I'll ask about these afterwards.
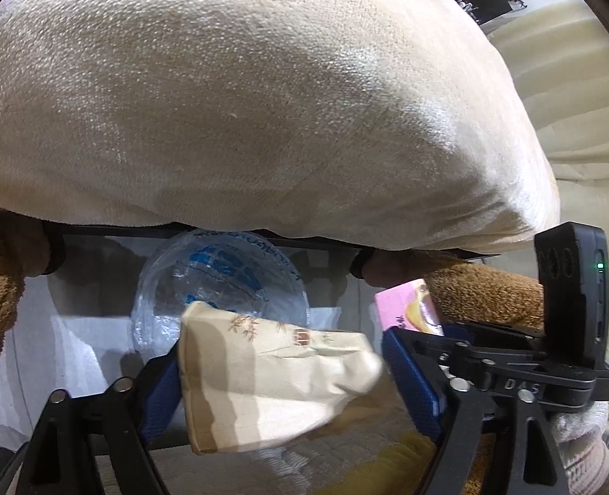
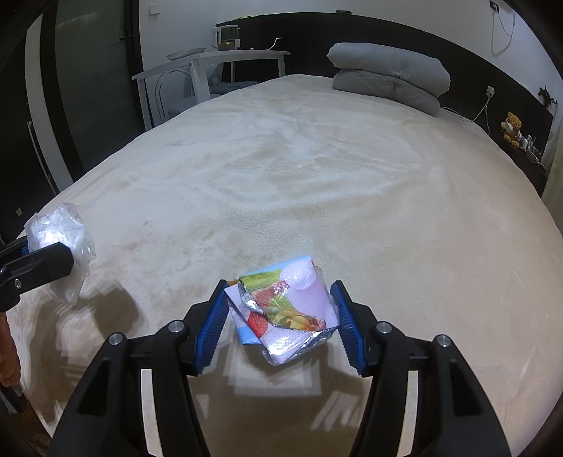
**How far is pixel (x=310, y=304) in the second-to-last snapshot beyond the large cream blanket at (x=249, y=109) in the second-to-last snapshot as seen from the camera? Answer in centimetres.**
48.7 centimetres

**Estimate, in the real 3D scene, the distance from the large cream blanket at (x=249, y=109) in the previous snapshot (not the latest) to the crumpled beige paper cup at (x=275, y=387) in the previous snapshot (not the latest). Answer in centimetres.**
9.8 centimetres

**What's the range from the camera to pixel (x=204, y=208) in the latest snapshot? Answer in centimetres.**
23.9 centimetres

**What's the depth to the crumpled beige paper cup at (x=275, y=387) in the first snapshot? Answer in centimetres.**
8.6 centimetres

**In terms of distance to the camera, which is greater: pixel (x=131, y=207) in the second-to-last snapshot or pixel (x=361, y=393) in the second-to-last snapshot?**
Pixel (x=131, y=207) in the second-to-last snapshot

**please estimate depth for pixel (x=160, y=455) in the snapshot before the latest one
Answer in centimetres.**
23.5 centimetres

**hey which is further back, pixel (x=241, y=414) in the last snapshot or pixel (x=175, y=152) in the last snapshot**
Pixel (x=175, y=152) in the last snapshot

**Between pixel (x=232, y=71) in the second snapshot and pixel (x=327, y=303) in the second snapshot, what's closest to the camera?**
Pixel (x=327, y=303) in the second snapshot

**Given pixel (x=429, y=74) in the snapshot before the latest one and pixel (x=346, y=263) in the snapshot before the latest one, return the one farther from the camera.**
Pixel (x=346, y=263) in the snapshot before the latest one

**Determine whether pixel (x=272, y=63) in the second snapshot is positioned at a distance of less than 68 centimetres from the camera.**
No

